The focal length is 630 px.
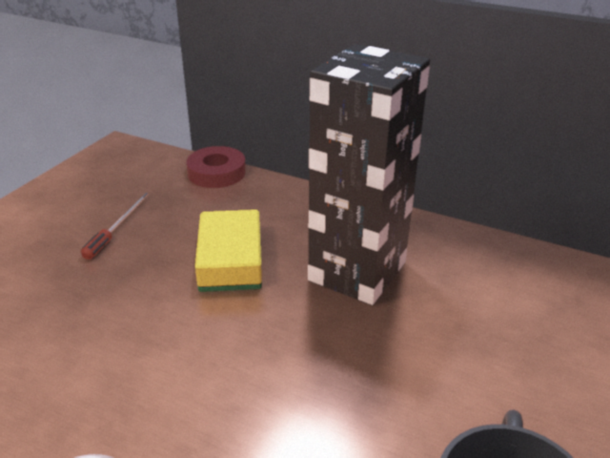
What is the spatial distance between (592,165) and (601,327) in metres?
0.301

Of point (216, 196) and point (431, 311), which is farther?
point (216, 196)

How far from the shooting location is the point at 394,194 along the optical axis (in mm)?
545

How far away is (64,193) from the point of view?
750 mm

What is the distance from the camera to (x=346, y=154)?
0.518 m

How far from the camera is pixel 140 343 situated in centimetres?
54.9

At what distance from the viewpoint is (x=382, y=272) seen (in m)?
0.585

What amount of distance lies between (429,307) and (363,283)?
0.066 metres

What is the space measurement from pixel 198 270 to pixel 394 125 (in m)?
0.227

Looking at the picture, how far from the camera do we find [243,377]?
518 millimetres

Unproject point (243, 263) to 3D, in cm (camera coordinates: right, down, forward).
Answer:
(-5.7, 3.2, 59.0)

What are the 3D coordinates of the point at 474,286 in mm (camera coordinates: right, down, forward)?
(164, 56, 614)

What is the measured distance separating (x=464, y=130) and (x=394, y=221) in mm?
337

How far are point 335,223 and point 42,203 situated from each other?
1.221 feet

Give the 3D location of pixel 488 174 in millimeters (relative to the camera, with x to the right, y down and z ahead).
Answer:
(252, -75, 868)

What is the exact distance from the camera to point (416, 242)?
2.206 ft

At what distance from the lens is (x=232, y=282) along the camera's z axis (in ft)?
1.969

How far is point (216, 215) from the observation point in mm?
656

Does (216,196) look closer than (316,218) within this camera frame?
No

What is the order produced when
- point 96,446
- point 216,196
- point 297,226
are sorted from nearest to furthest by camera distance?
point 96,446, point 297,226, point 216,196

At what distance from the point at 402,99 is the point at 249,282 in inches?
8.94

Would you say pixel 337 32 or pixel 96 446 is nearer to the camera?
pixel 96 446

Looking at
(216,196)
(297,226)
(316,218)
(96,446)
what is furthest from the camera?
(216,196)
